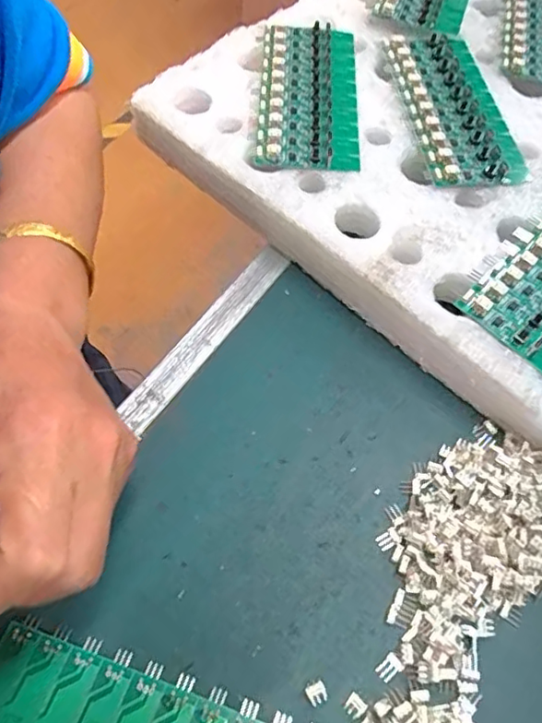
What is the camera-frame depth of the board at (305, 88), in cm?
37.4
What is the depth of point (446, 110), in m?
0.367
